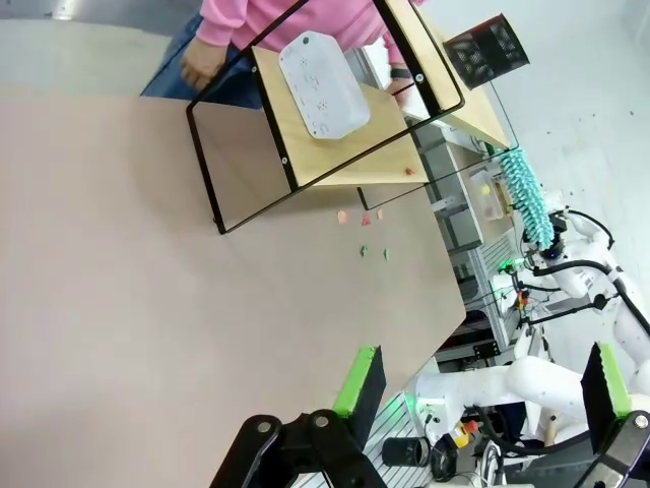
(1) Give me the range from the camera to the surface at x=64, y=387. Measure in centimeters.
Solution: 29.1 centimeters from the camera.
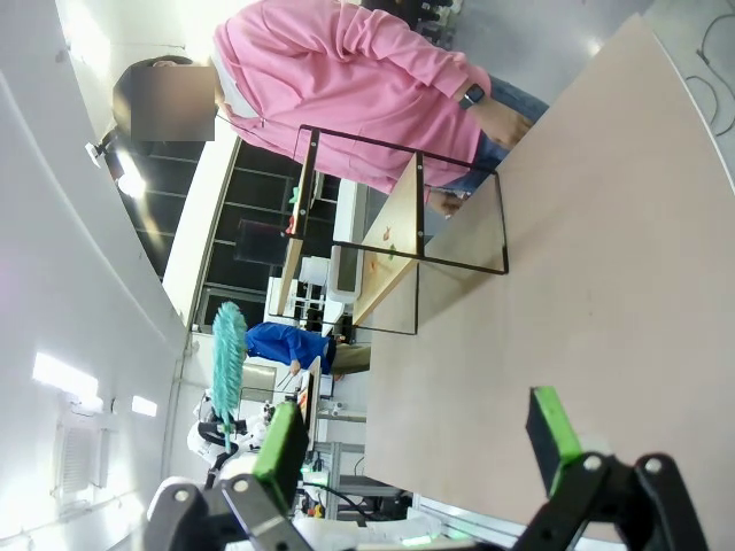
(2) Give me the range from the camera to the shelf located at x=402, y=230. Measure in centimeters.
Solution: 66.0 centimeters from the camera.
